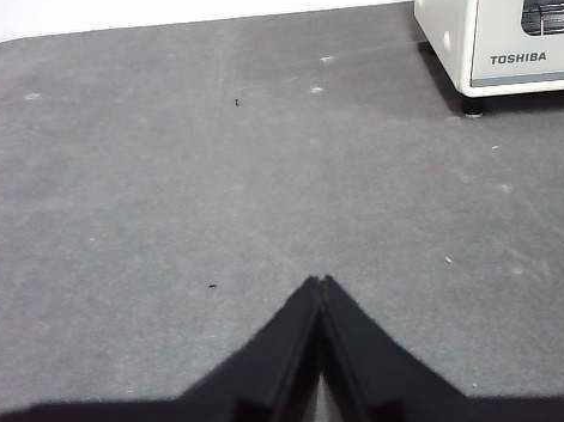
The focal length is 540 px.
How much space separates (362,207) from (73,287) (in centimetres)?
17.8

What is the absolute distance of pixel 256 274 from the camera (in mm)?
312

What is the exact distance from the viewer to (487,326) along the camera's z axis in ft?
0.86

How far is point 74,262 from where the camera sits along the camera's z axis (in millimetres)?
340

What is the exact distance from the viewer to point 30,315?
0.31 metres

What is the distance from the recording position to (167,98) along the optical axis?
0.53 m

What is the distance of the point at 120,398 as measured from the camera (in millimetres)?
257

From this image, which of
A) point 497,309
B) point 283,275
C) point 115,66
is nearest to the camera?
point 497,309

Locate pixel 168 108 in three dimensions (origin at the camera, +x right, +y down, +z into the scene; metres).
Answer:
(-0.106, -0.096, 0.511)

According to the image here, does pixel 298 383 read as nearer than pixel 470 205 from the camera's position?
Yes

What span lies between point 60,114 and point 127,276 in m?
0.27

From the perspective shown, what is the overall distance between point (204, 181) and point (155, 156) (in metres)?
0.06

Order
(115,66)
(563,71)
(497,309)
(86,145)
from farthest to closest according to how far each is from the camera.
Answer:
(115,66), (86,145), (563,71), (497,309)

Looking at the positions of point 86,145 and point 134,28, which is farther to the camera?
point 134,28

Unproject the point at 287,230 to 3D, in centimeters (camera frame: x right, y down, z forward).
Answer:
(0.4, 1.2, 34.1)

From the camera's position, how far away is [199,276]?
1.037 ft

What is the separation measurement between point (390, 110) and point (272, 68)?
16.1 cm

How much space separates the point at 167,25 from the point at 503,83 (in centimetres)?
48.0

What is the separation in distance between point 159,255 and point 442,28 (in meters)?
0.30

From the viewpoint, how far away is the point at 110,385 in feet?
0.87

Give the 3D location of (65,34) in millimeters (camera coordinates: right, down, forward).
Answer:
(-286, -236, 735)

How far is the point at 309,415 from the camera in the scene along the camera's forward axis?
0.11m

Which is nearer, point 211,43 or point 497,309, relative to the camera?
point 497,309
